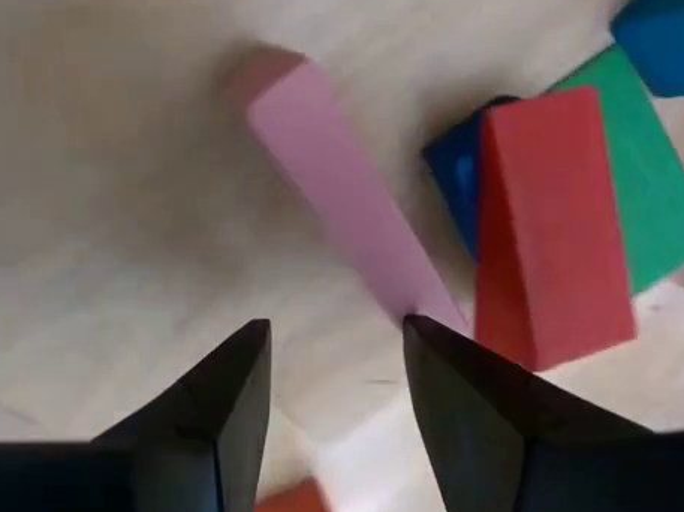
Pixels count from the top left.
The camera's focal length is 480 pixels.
With respect to the gripper's fingertips, which is closer: the pink bar or the green block near (668, 228)?
The pink bar
Which side should the gripper move toward to decrease its distance from the red block near (556, 316)?
Right
If the red block near (556, 316) is your reference, is the green block near (668, 228) up or down in this image?
Up
